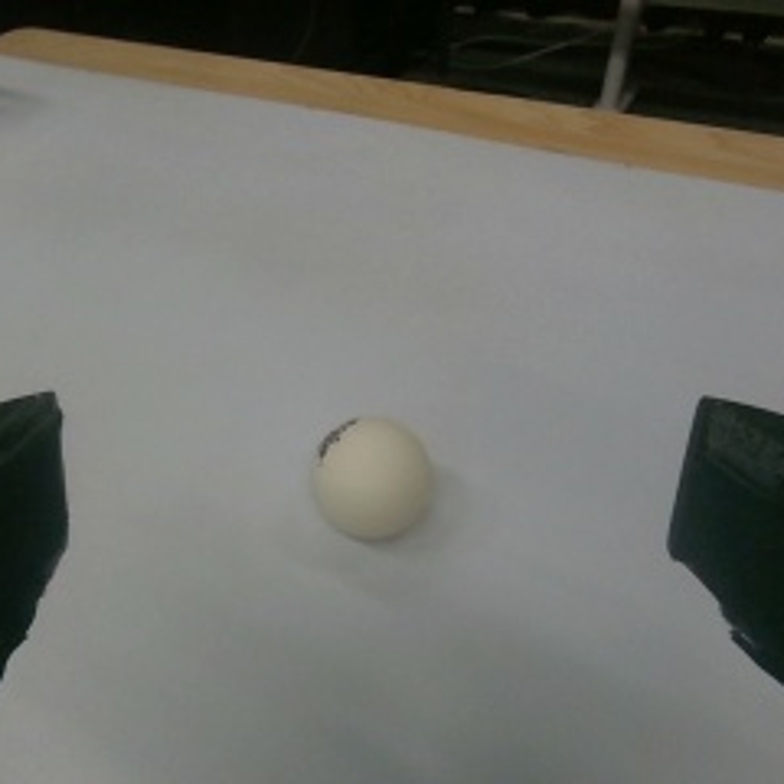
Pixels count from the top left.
How far should the jaws open to grab the ball at pixel (374, 478)? (in centimetres) Format: JSON
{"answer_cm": 4}
